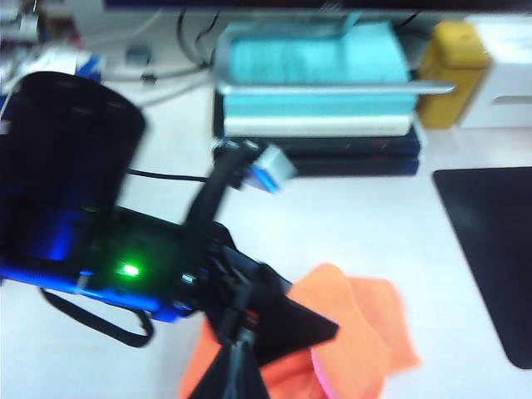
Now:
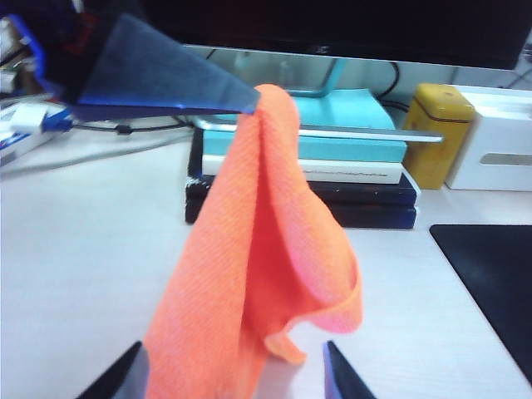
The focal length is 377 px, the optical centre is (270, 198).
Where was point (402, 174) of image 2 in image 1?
[410, 125]
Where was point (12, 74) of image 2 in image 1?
[35, 20]
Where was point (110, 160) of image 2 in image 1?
hidden
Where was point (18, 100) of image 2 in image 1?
[46, 48]
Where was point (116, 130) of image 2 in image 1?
[142, 79]
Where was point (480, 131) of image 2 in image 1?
[493, 77]
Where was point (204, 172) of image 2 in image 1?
[227, 134]
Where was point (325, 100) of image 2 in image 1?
[342, 44]
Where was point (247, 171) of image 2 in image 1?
moved
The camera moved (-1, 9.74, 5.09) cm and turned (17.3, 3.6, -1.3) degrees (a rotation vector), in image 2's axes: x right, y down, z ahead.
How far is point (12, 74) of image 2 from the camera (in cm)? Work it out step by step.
Same point in image 1: (35, 20)
Lens distortion: small
With the camera's turn undone = (35, 20) rotated by (-17.3, -3.6, 1.3) degrees = (27, 136)
Shift in y = 136 - 74 = 62 px
Pixels from centre = 136 - 198 = -62 px
Depth = (focal length · move down - pixels from centre · move ahead) / shift = (377 · 9.74 - (-62) · 5.09) / 62 = (3671.98 - (-315.58)) / 62 = 3987.56 / 62 = 64.3 cm
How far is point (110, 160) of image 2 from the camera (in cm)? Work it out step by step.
Same point in image 1: hidden, so can't triangulate
Estimated depth ≈ 55.3 cm
